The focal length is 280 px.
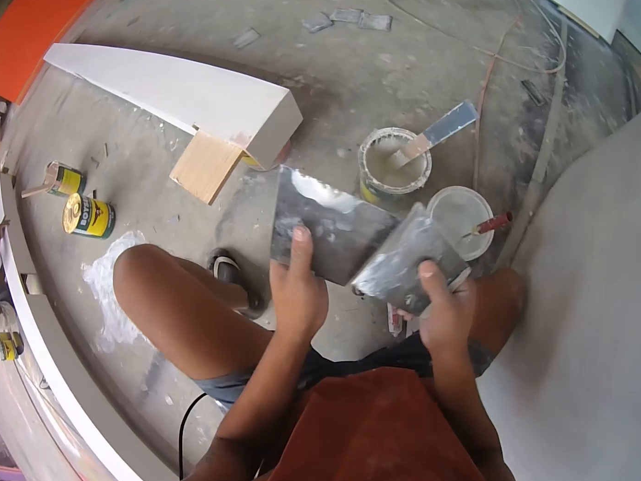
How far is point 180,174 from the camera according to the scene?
0.657 metres

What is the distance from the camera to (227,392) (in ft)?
1.206

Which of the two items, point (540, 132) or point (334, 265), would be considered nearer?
point (334, 265)

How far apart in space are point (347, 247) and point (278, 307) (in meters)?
0.102

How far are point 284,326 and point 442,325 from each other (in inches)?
7.06

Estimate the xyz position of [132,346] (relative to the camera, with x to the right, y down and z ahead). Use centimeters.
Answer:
(-75.1, 42.8, 89.1)

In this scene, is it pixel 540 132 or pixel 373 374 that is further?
pixel 540 132

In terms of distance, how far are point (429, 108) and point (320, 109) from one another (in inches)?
14.27

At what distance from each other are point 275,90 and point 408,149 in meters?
0.350

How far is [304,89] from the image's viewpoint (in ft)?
2.885

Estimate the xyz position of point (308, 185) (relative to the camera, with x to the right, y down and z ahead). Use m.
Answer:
(-0.013, -0.056, 0.286)

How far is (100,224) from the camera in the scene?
0.884 m

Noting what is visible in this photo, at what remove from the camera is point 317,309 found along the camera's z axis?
31.3 centimetres

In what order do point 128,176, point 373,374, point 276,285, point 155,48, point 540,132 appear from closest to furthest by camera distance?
point 276,285 < point 373,374 < point 540,132 < point 128,176 < point 155,48

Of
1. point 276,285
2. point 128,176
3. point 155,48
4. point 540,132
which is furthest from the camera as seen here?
point 155,48

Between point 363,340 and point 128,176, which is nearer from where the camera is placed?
point 363,340

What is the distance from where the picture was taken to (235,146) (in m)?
0.628

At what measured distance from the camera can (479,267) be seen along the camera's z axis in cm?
72.2

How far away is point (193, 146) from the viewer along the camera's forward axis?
2.169 feet

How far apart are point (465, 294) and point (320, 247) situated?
6.76 inches

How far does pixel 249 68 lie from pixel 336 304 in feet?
3.054

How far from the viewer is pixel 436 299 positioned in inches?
11.11

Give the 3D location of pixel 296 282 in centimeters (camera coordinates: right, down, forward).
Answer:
(-2.5, 4.3, 29.0)
